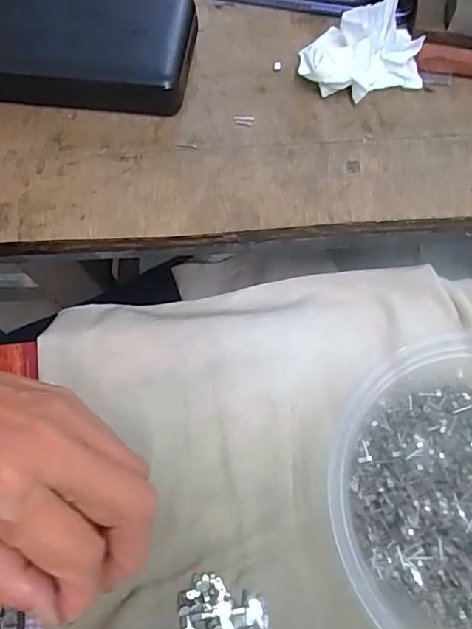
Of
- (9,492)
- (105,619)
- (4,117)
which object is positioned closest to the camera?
(9,492)

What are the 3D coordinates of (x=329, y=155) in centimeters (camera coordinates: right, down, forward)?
(5.1, -8.8, 29.3)

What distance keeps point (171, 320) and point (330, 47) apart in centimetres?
17.5

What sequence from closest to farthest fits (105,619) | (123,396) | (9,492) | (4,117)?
(9,492), (105,619), (123,396), (4,117)

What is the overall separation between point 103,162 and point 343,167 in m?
0.13

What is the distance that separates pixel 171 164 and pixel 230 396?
0.13 metres

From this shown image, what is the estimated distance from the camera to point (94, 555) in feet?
0.61

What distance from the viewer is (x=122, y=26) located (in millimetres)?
288

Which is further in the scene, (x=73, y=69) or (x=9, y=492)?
(x=73, y=69)

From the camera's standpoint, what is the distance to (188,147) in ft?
0.96

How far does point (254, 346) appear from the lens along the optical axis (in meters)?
0.28

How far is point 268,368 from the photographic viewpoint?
275mm

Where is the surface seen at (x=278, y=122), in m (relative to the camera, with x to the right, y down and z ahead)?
(0.024, -0.109, 0.302)

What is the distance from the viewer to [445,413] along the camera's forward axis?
0.802ft

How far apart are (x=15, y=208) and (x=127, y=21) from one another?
0.394 ft

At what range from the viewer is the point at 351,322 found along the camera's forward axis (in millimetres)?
295

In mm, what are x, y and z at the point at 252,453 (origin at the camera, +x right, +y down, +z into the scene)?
(8, 67, 258)

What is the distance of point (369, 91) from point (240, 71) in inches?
3.05

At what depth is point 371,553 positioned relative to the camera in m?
0.24

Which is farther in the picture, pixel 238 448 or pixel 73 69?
pixel 73 69

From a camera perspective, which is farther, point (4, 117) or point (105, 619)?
point (4, 117)

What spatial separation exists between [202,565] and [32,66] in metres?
0.27

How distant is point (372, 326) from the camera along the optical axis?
0.957 feet
